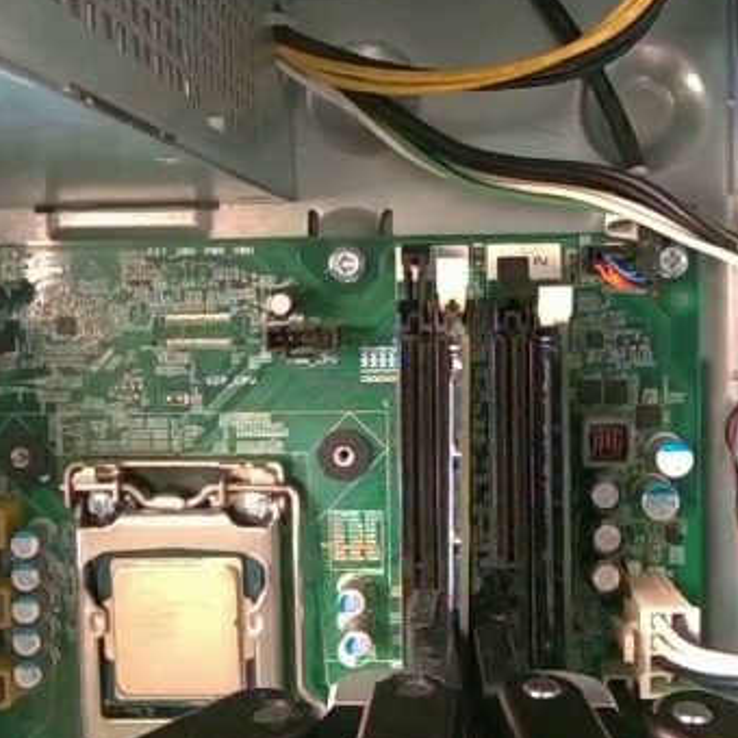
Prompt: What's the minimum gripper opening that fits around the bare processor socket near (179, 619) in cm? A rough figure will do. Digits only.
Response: 3

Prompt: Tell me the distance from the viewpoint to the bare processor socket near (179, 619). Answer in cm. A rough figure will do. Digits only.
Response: 19

